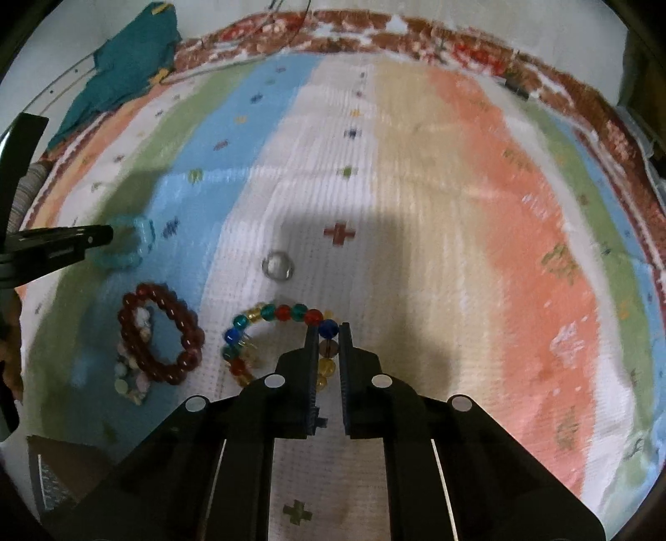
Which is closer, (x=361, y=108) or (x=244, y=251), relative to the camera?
(x=244, y=251)

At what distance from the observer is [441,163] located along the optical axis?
0.668 ft

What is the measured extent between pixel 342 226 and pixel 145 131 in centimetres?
36.6

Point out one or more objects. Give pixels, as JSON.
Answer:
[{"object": "crumpled teal cloth", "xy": [125, 71]}, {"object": "multicoloured bead bracelet", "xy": [271, 329]}]

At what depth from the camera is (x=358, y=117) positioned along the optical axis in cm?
24.2

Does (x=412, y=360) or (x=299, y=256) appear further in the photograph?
(x=299, y=256)

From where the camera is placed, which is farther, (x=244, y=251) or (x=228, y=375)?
(x=244, y=251)

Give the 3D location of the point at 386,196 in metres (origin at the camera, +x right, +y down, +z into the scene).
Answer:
(0.040, -0.056, 0.181)

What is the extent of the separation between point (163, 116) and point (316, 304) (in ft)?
1.326

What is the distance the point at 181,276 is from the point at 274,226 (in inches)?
3.00

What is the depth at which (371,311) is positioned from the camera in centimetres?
14.5

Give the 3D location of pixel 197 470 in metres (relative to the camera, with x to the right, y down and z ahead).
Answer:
(-0.035, 0.051, 0.044)

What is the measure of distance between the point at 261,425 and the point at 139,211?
239 mm

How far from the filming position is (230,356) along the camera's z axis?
0.433ft

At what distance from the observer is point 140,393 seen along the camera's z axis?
0.119m

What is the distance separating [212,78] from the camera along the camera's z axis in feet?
1.151

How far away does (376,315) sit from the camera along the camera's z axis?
0.472 ft

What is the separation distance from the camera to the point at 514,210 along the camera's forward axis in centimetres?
17.9
